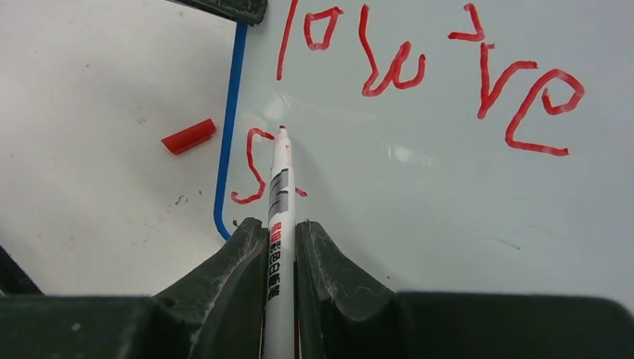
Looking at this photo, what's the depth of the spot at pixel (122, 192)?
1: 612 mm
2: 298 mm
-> 2
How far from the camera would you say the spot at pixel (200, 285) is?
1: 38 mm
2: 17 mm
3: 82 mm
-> 3
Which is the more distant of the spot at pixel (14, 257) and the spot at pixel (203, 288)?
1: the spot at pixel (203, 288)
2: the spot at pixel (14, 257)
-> 2
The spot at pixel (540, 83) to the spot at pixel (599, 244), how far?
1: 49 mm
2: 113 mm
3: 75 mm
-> 3
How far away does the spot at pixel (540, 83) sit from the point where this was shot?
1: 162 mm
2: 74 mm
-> 1
